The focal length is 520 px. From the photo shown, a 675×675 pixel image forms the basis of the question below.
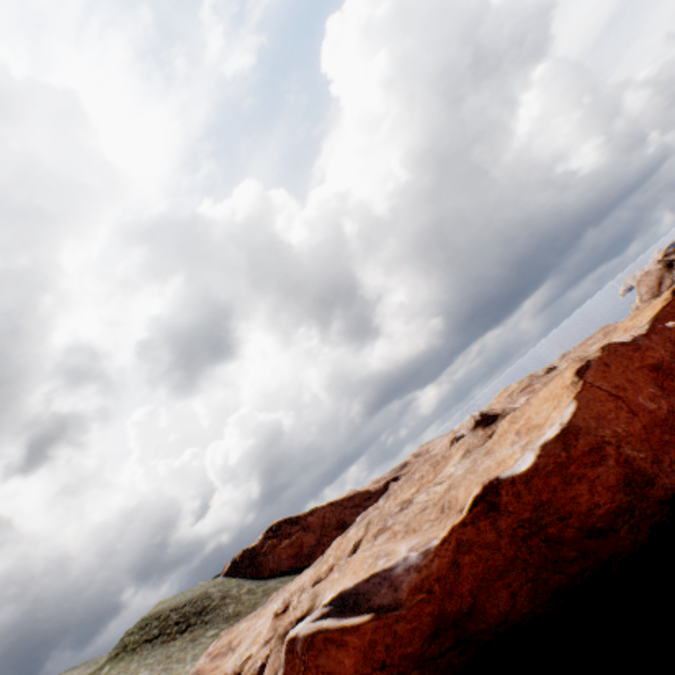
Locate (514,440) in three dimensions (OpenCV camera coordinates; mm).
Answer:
(9308, 5864, 29535)

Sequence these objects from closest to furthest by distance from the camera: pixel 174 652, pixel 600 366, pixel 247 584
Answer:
1. pixel 600 366
2. pixel 174 652
3. pixel 247 584

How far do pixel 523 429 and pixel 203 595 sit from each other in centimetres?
4550

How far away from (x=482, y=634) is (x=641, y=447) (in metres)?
11.9

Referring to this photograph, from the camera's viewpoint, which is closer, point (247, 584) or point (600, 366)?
point (600, 366)

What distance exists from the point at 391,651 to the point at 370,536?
10913 mm

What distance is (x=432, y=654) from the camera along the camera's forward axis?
73.7 feet

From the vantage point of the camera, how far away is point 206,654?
40.1 metres

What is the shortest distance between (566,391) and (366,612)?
15296mm

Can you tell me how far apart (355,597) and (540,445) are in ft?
35.6

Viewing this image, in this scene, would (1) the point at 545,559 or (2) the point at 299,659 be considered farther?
(1) the point at 545,559

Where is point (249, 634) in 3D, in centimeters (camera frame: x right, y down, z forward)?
(-723, 2437, 3975)

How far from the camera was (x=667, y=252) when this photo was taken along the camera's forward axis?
7833cm

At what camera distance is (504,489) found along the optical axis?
24477mm

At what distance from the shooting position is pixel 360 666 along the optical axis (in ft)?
67.6

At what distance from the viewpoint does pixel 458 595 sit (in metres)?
22.7

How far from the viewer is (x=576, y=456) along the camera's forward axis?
2522 cm

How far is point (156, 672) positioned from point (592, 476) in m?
42.2

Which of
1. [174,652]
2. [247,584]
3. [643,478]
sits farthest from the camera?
[247,584]

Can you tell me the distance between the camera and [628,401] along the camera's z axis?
28751 millimetres

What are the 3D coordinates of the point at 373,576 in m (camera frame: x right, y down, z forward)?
(1.49, 10.79, 22.83)

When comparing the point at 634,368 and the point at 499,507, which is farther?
the point at 634,368

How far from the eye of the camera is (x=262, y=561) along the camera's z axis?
65.3m
